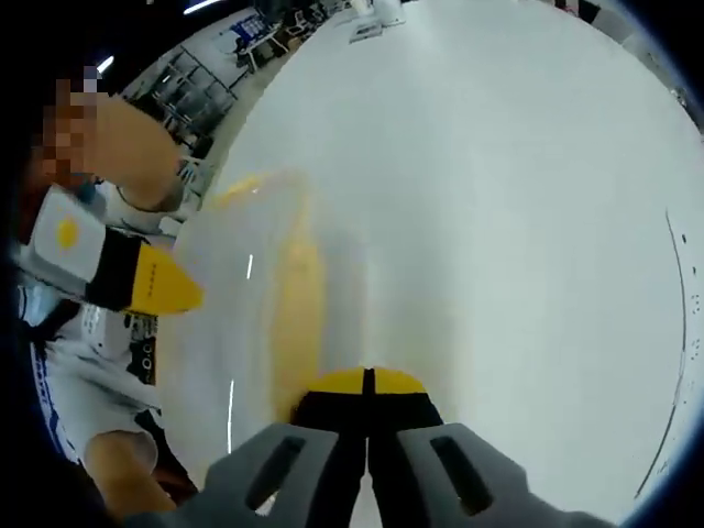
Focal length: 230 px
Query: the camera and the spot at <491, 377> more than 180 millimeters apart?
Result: No.
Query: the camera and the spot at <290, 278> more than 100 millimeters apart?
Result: Yes.
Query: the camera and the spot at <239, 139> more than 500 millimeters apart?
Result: No.
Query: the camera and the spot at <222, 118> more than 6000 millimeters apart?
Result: No.
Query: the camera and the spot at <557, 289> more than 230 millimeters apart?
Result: No.
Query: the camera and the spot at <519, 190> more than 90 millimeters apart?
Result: Yes.
